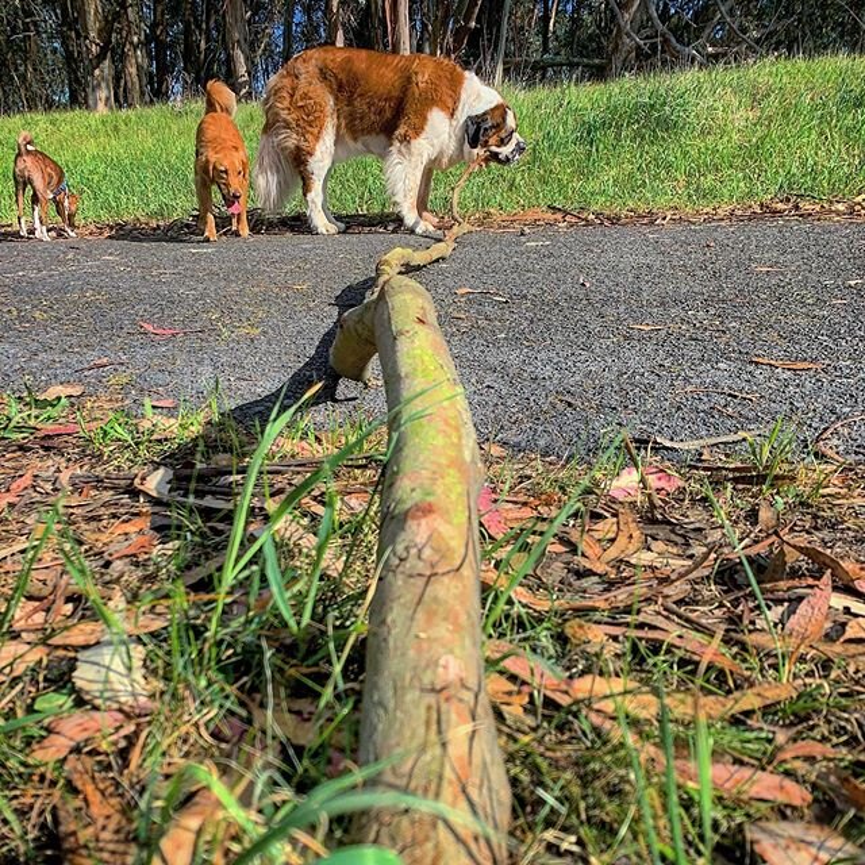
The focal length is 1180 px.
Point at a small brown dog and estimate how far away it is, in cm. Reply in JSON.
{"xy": [220, 161], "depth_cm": 458.4}
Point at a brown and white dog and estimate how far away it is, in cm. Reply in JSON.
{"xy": [377, 126], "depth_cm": 478.0}
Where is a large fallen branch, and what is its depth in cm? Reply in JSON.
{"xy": [427, 589], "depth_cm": 114.7}
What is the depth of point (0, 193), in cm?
636.7
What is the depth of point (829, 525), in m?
1.556
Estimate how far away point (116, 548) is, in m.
1.482
